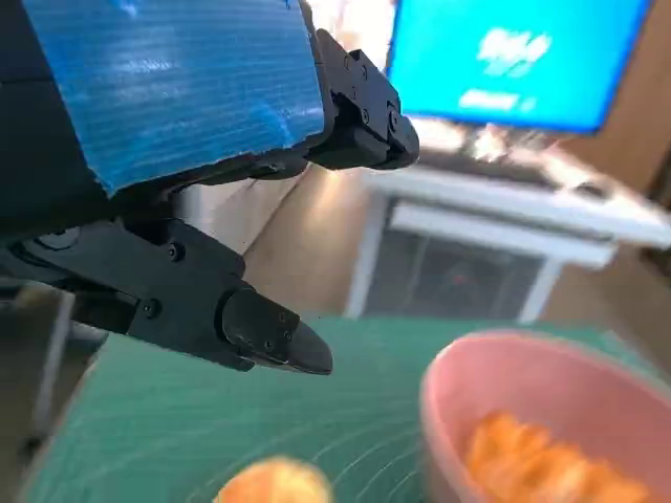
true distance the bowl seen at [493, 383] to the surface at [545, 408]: 0.046 m
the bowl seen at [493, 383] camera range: 0.314 m
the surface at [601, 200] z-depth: 1.010 m
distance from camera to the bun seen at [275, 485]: 0.227 m
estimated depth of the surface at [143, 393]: 0.327 m
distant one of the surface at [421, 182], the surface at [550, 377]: The surface at [421, 182]
